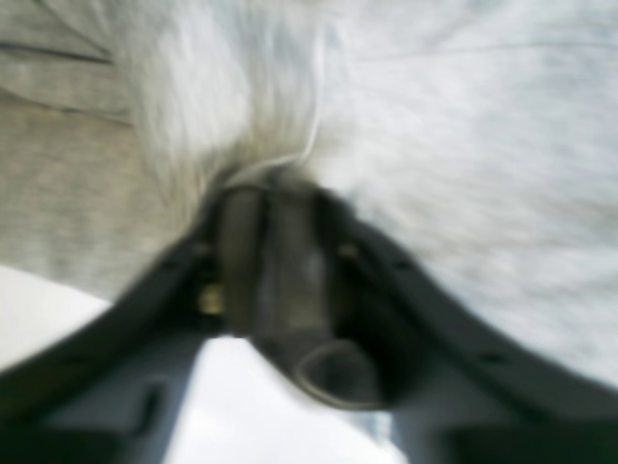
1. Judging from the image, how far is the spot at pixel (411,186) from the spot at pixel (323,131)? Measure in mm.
32 mm.
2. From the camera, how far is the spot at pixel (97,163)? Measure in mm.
135 mm.
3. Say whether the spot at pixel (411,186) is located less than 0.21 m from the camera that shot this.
Yes.
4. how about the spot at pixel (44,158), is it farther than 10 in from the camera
No.
